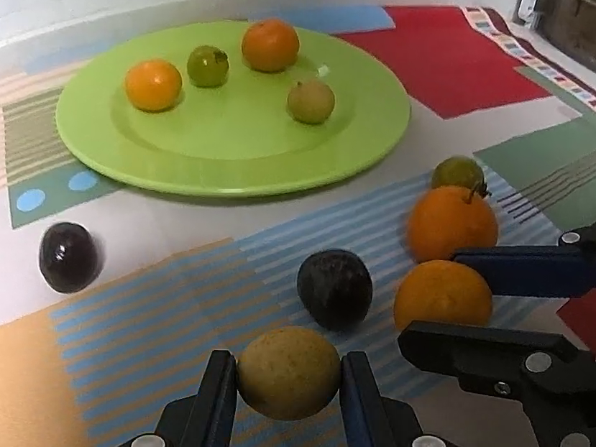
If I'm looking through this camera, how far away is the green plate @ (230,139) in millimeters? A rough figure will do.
Around 238 mm.
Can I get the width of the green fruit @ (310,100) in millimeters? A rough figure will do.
Around 27 mm.
